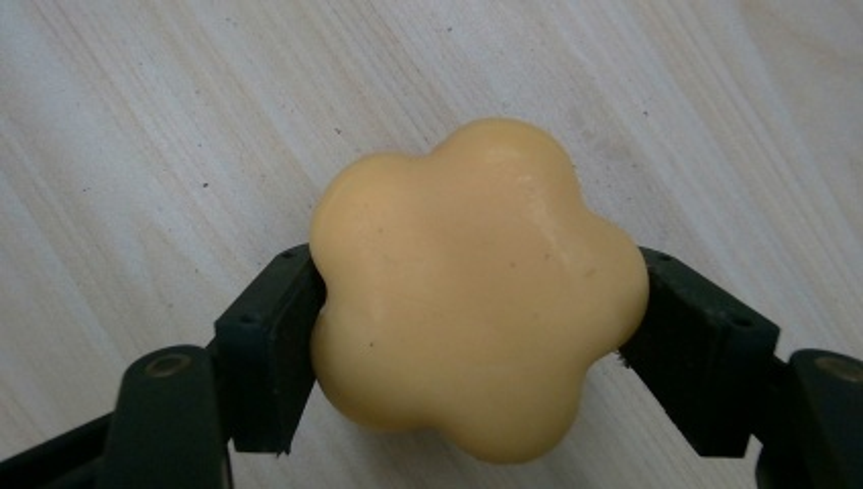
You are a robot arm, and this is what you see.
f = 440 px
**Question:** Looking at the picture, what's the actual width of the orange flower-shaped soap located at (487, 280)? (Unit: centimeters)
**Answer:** That'd be about 5.8 centimeters.

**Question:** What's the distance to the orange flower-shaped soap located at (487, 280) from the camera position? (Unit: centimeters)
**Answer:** I'd say 7.2 centimeters.

